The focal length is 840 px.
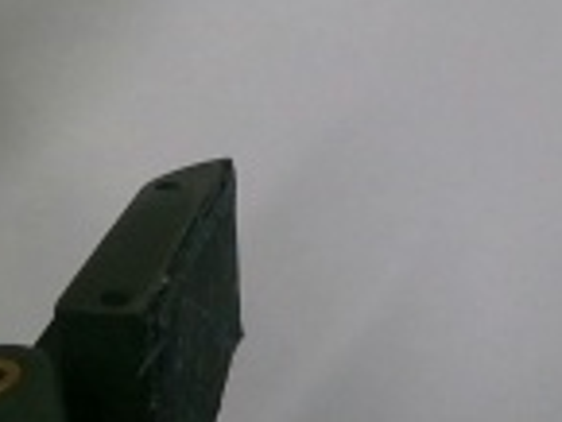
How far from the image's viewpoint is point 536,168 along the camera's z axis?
197 millimetres

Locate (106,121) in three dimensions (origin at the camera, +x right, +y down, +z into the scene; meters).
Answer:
(-0.038, -0.020, 0.193)

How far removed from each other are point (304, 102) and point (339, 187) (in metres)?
0.023

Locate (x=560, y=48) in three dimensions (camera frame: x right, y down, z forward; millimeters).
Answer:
(73, -42, 213)

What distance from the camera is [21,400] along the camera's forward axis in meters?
0.070

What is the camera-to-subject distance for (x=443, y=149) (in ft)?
0.646

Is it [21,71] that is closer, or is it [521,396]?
[521,396]

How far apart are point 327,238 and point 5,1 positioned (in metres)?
0.094

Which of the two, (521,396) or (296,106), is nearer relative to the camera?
(521,396)

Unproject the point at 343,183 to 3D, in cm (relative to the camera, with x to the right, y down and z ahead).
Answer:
(1.4, -0.6, 19.1)

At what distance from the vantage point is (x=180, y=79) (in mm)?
199

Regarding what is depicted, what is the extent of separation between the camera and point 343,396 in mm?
170

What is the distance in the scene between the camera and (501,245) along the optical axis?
0.617 feet

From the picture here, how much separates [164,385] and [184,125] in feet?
0.399

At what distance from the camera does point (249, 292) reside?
0.178 metres

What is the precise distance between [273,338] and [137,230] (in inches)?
3.47

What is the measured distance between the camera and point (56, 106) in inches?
7.61

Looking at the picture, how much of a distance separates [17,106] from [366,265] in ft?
0.277

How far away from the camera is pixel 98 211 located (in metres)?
0.183

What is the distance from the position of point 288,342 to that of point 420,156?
5.5cm
